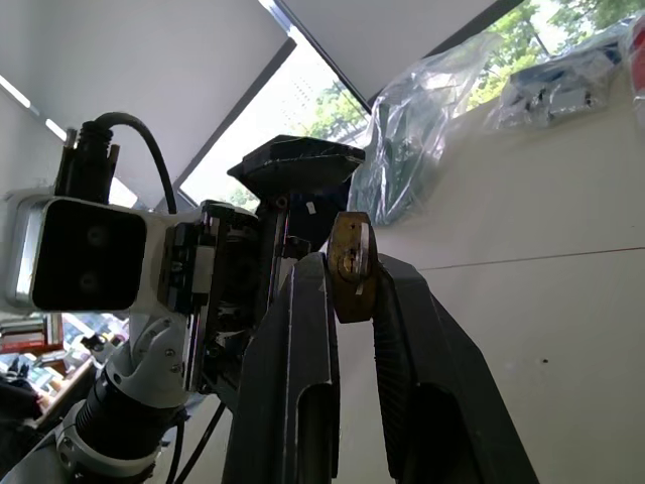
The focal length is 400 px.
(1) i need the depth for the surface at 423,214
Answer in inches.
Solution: Approx. 20.7 in
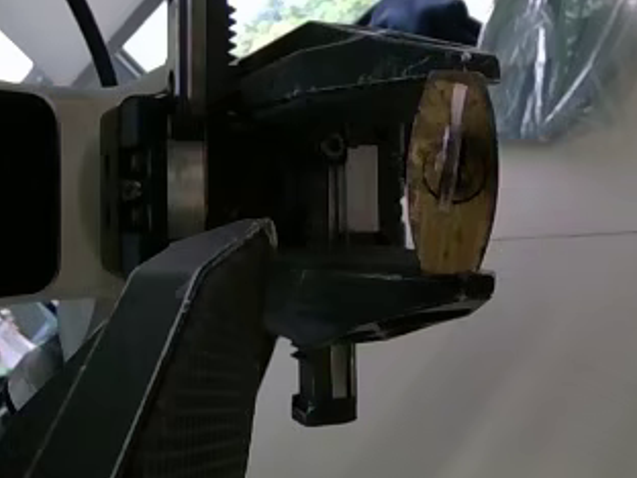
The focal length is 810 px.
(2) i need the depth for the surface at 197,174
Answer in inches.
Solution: Approx. 6.5 in
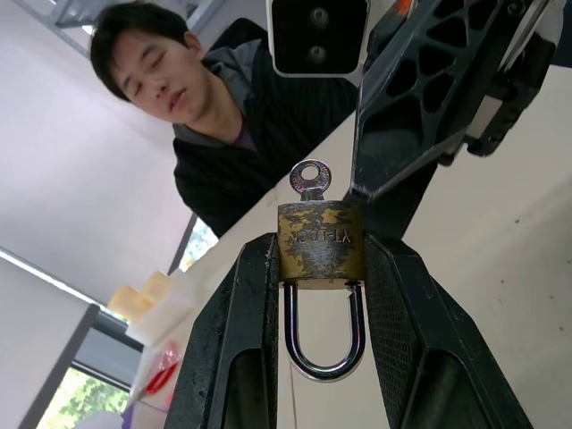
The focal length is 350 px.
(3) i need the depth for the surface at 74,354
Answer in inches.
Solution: Approx. 30.6 in
